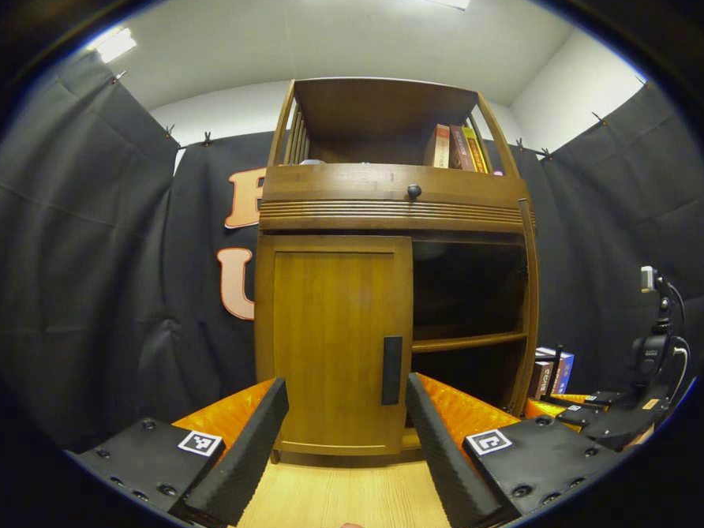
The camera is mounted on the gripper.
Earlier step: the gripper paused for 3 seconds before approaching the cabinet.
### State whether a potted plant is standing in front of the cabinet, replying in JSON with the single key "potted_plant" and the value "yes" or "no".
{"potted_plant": "no"}

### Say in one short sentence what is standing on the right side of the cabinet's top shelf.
A few books are standing on the right side of the top shelf.

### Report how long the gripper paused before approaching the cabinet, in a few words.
3 seconds

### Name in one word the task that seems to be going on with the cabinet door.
Sliding

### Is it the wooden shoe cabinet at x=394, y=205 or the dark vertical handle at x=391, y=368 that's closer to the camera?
the dark vertical handle

